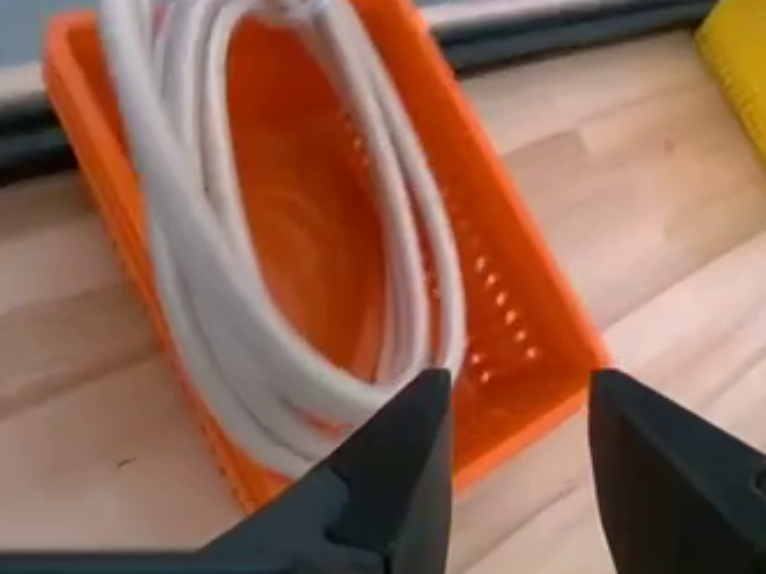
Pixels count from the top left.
If this image were split down the middle into two tiles, which tile would lack the part of the basket seen at (498, 295), right or left?
left
Which direction in the camera image, right or left, would you advise sending the gripper so it ends up nearer the coil seen at (290, 179)?
left
